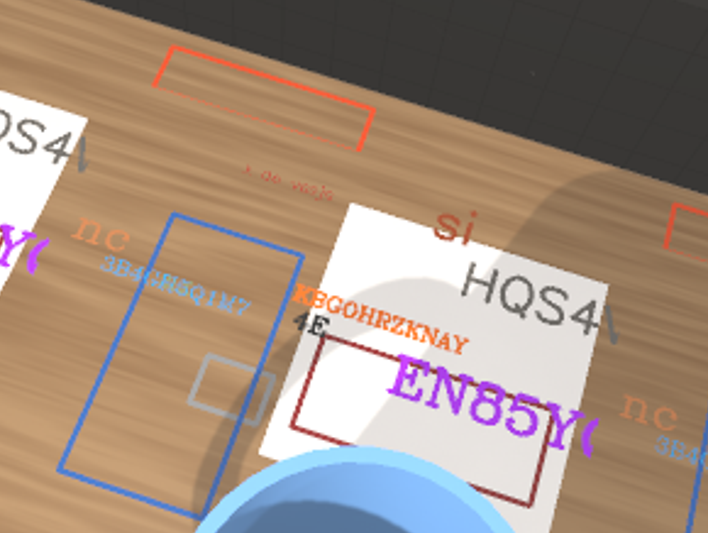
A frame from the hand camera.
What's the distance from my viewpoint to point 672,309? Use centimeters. 32.6 centimeters
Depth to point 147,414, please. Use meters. 0.298 meters
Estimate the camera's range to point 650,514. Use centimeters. 29.7 centimeters
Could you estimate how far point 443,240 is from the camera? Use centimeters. 33.0 centimeters
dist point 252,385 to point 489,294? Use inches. 3.1 inches
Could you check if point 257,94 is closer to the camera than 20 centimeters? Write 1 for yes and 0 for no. 0
